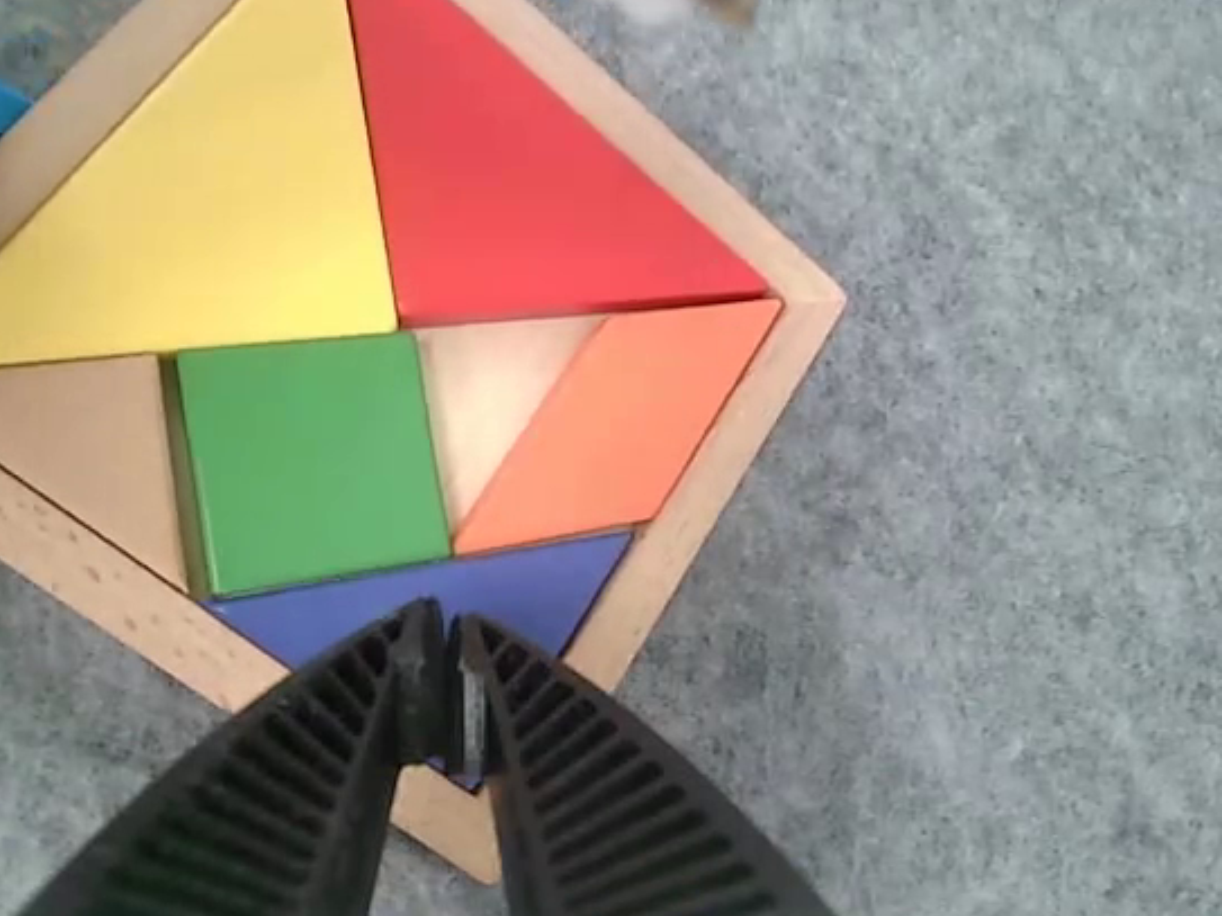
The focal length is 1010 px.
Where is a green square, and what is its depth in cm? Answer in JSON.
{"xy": [311, 460], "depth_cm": 15.1}
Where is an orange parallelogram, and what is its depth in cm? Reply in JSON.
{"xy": [615, 417], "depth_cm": 17.0}
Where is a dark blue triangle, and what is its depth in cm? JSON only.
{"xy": [525, 588], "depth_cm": 16.1}
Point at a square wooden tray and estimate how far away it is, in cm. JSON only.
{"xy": [10, 509], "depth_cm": 13.9}
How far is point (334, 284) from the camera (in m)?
0.156
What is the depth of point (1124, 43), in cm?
23.5
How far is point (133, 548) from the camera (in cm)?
14.3
